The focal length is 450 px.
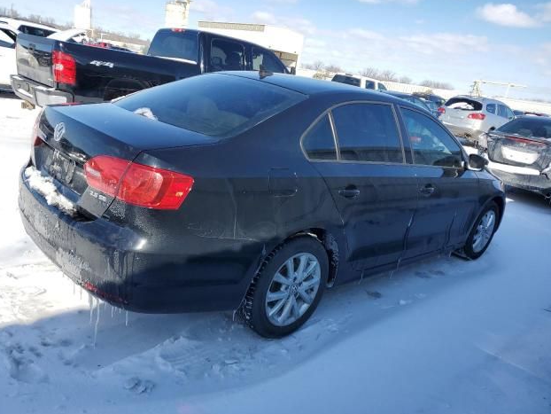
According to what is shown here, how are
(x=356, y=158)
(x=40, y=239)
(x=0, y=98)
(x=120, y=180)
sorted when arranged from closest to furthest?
(x=120, y=180) < (x=40, y=239) < (x=356, y=158) < (x=0, y=98)

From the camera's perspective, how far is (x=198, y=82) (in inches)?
136

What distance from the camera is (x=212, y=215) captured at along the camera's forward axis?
237 centimetres

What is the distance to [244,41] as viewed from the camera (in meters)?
8.45

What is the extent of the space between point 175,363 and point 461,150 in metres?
3.43

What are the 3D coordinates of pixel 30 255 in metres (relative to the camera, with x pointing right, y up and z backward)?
(-1.88, -0.37, -3.47)

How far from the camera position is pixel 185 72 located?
24.4 feet

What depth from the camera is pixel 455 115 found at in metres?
15.5

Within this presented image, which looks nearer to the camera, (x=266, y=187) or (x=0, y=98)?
(x=266, y=187)

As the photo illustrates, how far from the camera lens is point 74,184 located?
2527 millimetres

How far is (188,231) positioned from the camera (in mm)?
2308

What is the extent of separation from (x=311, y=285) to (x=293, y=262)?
27 cm

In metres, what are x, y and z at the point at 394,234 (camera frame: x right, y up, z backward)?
(0.95, -0.22, -3.59)

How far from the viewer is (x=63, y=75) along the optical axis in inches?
249

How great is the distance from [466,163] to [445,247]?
890 mm

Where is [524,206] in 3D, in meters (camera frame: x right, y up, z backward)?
(4.48, 0.02, -8.13)

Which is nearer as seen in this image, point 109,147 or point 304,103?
point 109,147

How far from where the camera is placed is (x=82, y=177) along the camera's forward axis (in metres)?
2.47

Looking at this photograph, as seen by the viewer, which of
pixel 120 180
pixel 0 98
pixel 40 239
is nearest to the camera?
pixel 120 180

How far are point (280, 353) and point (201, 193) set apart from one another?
3.91ft

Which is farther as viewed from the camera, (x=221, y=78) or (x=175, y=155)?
(x=221, y=78)

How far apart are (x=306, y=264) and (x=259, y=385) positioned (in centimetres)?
82

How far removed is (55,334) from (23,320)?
0.24m
